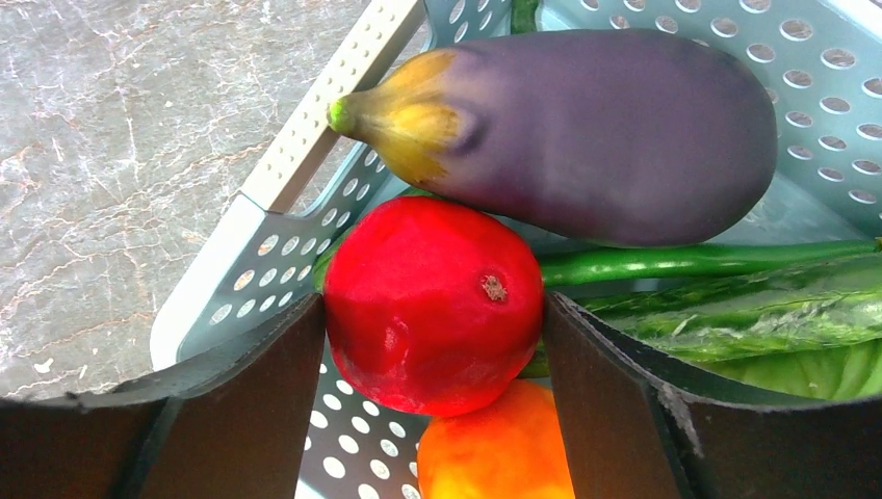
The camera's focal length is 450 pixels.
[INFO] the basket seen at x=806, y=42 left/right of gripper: Right.
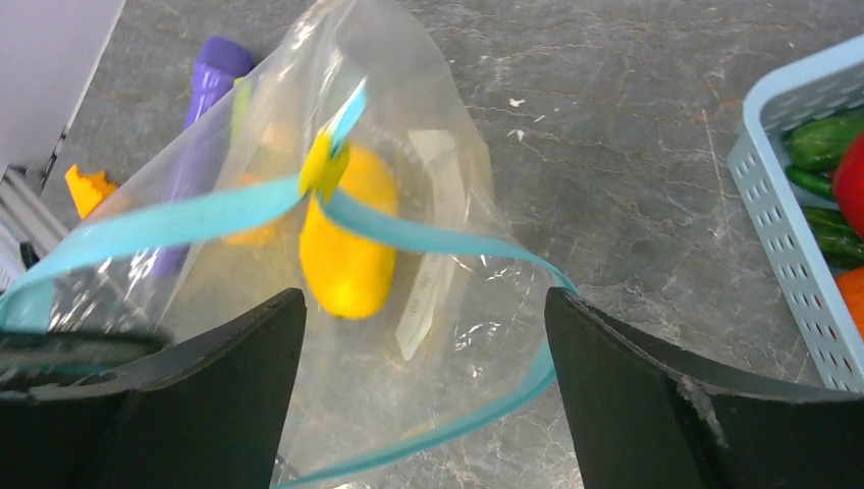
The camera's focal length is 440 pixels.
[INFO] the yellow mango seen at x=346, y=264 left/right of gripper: Left.
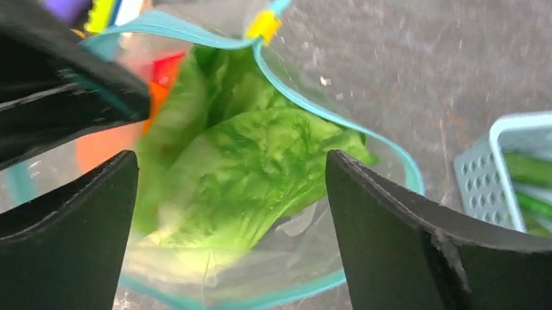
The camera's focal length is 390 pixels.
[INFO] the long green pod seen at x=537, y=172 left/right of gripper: Right.
